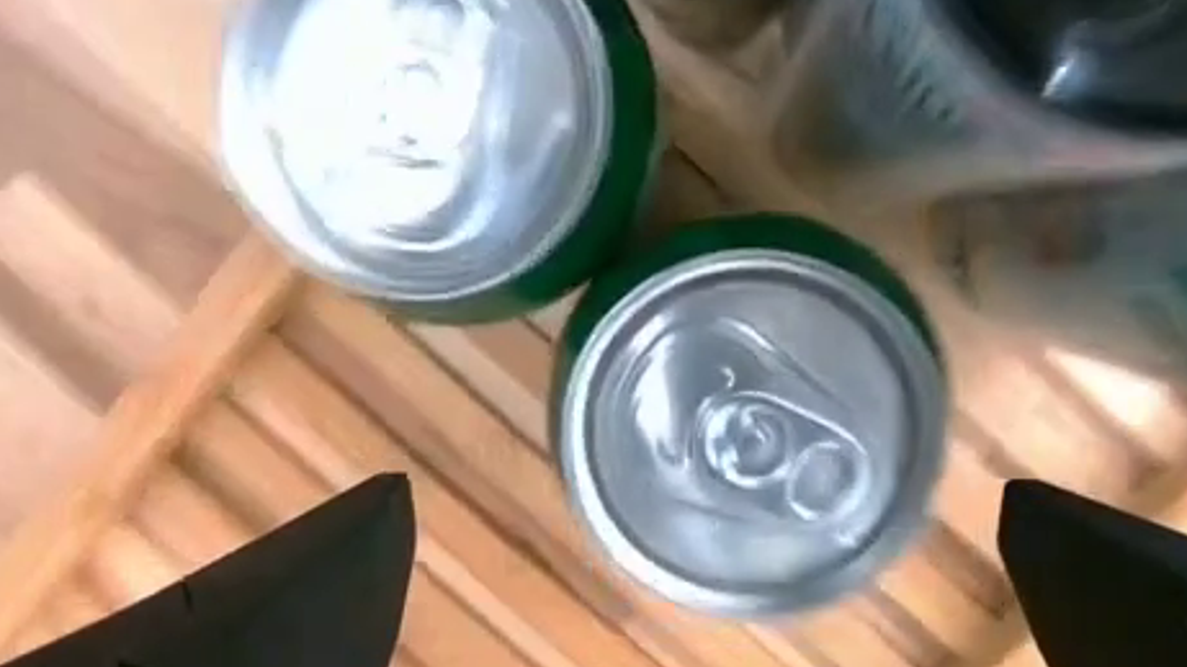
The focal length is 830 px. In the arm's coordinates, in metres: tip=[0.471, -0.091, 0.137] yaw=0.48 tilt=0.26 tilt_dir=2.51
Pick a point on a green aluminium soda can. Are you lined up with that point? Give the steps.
Green aluminium soda can: pixel (441, 137)
Spot straight below the gripper: (731, 488)
Error right in the image ≈ -0.039 m
Error up in the image ≈ 0.048 m
Image right, in the arm's axes = (cos(yaw), sin(yaw)) = (cos(0.48), sin(0.48)) = (0.887, 0.462)
Image up, in the arm's axes = (-sin(yaw), cos(yaw)) = (-0.462, 0.887)
Move = error right * image right + error up * image up = -0.039 * (0.887, 0.462) + 0.048 * (-0.462, 0.887) = (-0.057, 0.025) m
Target = tip + move = (0.471, -0.091) + (-0.057, 0.025) = (0.414, -0.066) m
Distance to move = sqrt((-0.057)^2 + 0.025^2) = 0.062 m
Lined up (within 0.02 m)? 0.062 >= 0.02, so no
